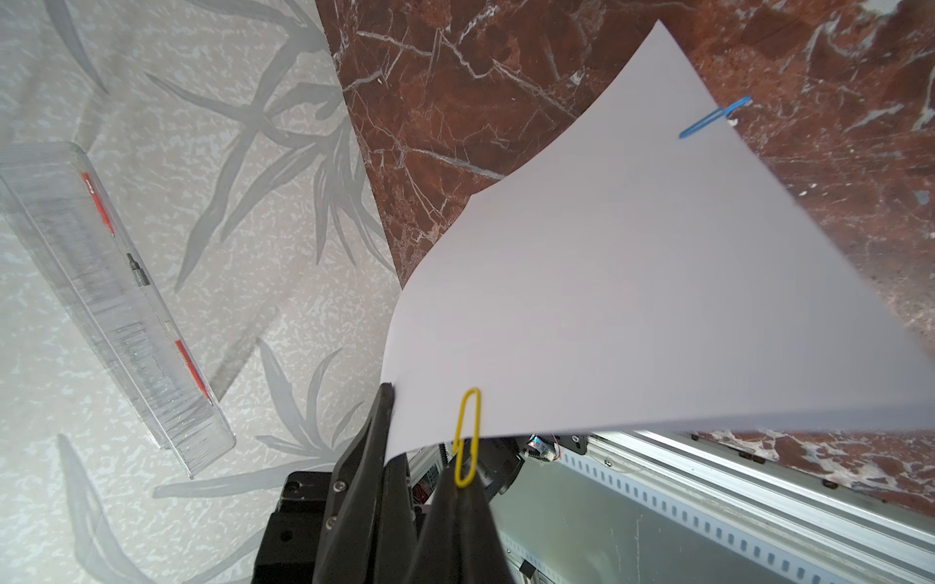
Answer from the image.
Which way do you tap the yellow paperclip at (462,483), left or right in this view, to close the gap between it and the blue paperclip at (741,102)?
right
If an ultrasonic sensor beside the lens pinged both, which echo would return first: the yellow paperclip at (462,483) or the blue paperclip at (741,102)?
the yellow paperclip
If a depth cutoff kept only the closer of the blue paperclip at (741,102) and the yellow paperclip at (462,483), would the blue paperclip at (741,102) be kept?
no
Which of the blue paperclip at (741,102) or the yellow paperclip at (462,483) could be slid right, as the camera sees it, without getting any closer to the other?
the blue paperclip
